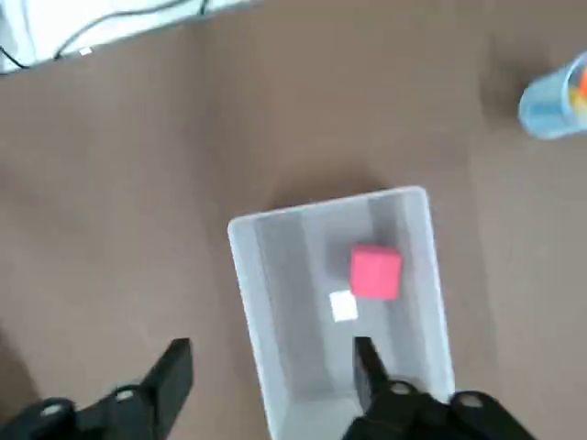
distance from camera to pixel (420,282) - 48.5 cm
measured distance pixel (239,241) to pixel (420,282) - 25.1 cm
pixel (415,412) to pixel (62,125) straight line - 62.6 cm
